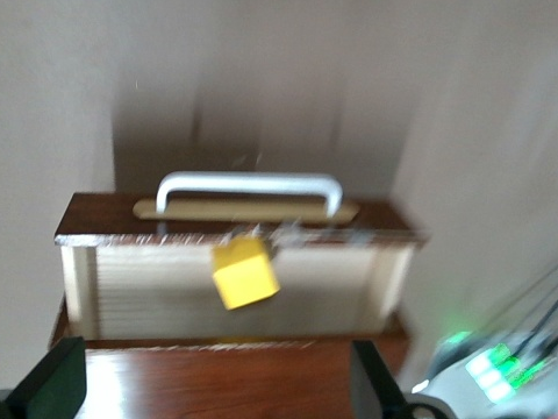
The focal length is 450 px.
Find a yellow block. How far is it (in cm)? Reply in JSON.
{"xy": [243, 271], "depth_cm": 41.7}
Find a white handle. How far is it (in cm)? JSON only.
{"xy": [233, 182], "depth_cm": 39.4}
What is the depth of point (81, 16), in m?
0.451
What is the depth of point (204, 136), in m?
0.530
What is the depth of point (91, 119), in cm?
50.2
